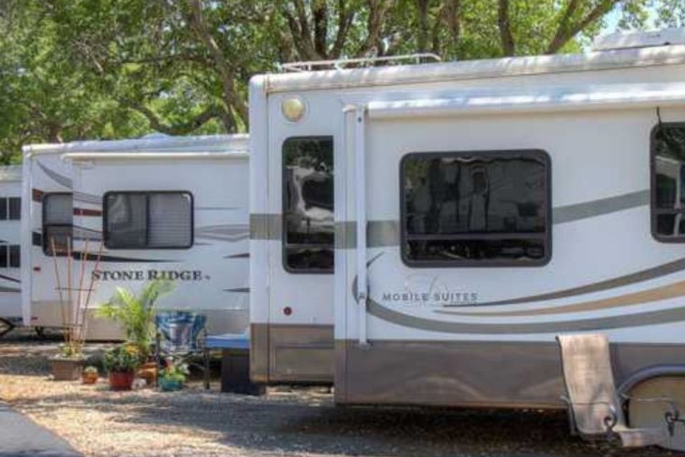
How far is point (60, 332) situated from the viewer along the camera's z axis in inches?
695

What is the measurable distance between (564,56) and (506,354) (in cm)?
233

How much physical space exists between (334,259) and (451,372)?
1298mm

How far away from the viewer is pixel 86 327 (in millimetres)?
14558

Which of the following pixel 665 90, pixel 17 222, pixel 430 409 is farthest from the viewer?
pixel 17 222

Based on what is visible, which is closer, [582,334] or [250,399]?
[582,334]

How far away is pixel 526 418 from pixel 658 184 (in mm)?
3109

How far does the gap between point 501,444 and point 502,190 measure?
2133 mm

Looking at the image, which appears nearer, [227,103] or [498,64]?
[498,64]

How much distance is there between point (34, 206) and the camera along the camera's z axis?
1570 cm

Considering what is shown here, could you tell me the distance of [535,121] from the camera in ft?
28.4

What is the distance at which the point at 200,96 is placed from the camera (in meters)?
28.2

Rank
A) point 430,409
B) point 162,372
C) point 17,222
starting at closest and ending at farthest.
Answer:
point 430,409 < point 162,372 < point 17,222

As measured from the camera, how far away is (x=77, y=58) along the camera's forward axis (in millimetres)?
21747

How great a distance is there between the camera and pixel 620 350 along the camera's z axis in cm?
850

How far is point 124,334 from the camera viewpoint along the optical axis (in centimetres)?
1406

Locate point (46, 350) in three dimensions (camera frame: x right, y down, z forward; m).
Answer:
(-4.34, 1.80, 17.28)

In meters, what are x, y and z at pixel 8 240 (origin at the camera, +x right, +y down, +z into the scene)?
(-5.41, 0.20, 19.07)

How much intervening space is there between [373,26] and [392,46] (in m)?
2.51

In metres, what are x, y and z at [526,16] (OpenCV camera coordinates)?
(2.99, -3.46, 19.32)

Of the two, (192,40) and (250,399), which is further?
(192,40)

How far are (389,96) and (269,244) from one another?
154 centimetres

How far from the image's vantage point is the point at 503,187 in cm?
873
